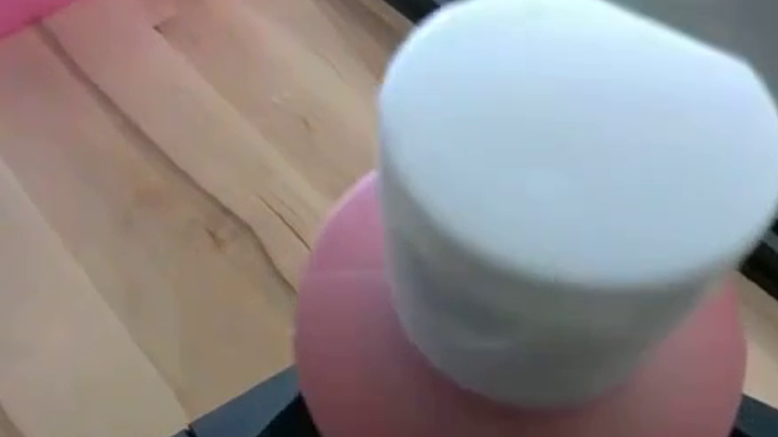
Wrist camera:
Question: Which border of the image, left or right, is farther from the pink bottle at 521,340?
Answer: left

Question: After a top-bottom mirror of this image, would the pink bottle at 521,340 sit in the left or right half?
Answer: right

